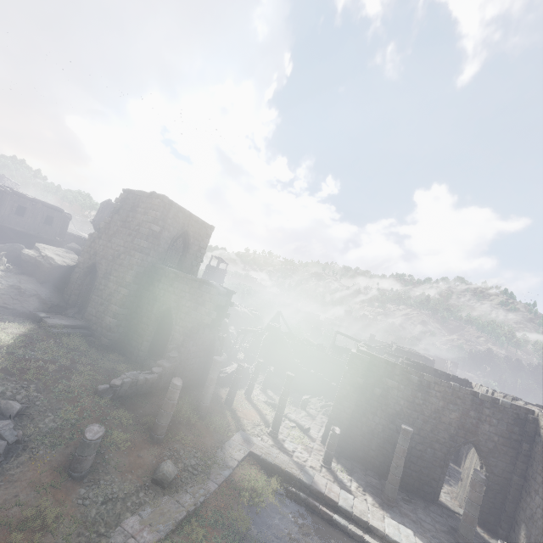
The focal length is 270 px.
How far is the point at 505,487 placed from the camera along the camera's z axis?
591 inches

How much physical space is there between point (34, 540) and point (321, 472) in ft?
41.9

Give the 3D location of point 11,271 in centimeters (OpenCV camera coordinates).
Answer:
(-1800, -3, 1880)

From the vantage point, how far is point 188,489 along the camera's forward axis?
10.4 meters

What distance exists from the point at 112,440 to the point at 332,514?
1021 cm

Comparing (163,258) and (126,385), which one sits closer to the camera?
(126,385)

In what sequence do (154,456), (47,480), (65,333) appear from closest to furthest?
(47,480) < (154,456) < (65,333)

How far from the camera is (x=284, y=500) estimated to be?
12.3 m

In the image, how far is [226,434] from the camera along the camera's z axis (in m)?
14.9

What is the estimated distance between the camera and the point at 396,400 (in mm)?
17594

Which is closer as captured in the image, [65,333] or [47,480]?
[47,480]

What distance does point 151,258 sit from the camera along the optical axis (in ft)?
60.8

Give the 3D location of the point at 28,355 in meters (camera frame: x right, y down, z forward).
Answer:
(-10.97, 3.81, 12.25)

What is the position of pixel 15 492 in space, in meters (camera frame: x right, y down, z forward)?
(-7.16, 6.18, 7.60)

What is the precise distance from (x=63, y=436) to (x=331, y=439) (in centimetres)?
1305

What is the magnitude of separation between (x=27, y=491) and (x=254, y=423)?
39.2ft

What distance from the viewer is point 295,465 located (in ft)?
46.2

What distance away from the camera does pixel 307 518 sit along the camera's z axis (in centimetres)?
1166

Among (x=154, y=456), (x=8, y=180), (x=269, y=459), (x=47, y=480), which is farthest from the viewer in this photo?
(x=8, y=180)

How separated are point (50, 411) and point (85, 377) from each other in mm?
2499

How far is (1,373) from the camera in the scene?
34.9ft

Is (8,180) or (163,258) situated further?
(8,180)

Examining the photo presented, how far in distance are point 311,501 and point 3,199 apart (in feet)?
103
